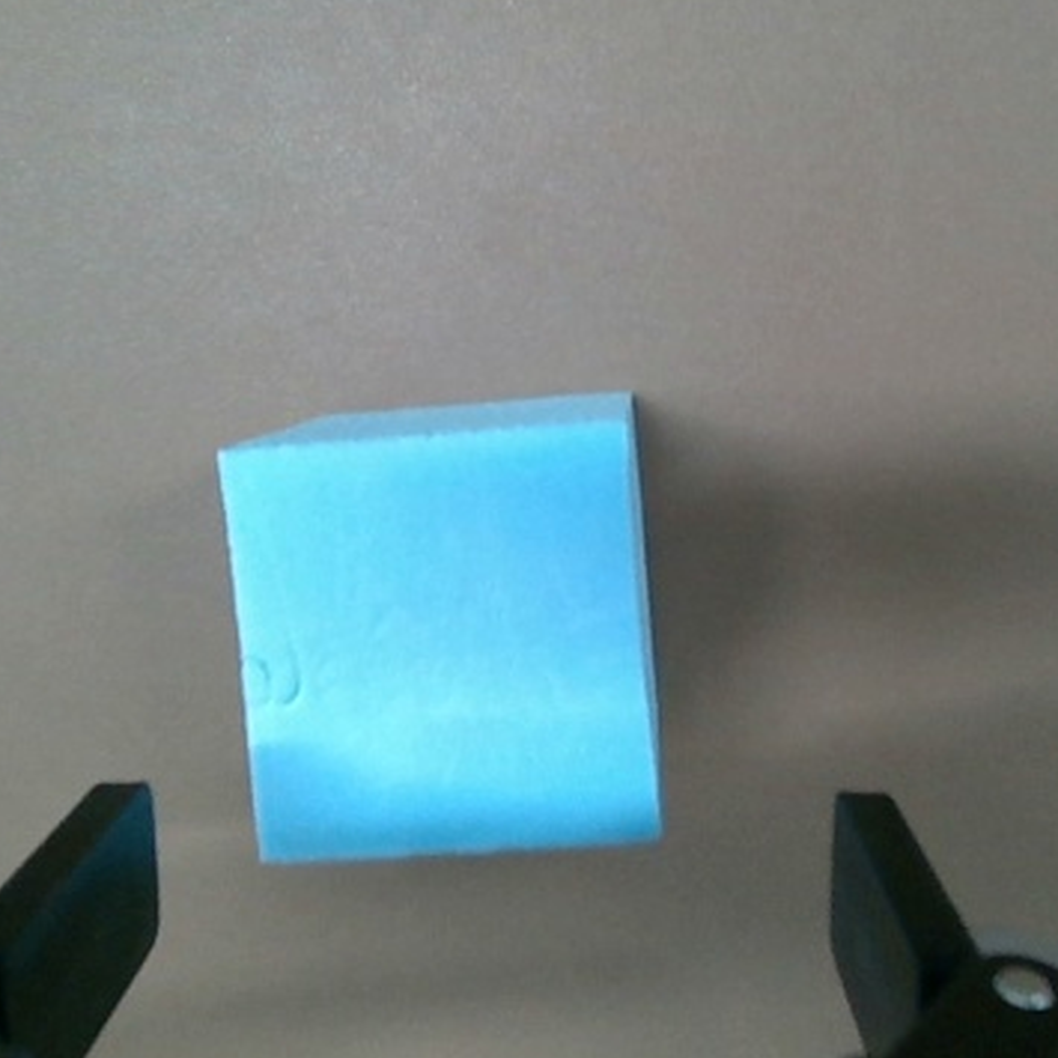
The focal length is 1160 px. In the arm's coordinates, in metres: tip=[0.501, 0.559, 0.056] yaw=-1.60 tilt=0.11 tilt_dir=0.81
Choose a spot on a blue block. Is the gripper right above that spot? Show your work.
Blue block: at (445, 627)
Where the gripper would land: (503, 814)
Error right in the picture ~ -0.008 m
Error up in the picture ~ 0.028 m
Picture right, in the arm's axes = (cos(yaw), sin(yaw)) = (cos(-1.60), sin(-1.60)) = (-0.029, -1.000)
Picture up, in the arm's axes = (-sin(yaw), cos(yaw)) = (1.000, -0.029)
Move = error right * picture right + error up * picture up = -0.008 * (-0.029, -1.000) + 0.028 * (1.000, -0.029) = (0.028, 0.007) m
Target = tip + move = (0.501, 0.559) + (0.028, 0.007) = (0.529, 0.566) m
Distance to move = sqrt(0.028**2 + 0.007**2) = 0.029 m
Lined up (within 0.02 m)? 0.029 >= 0.02, so no
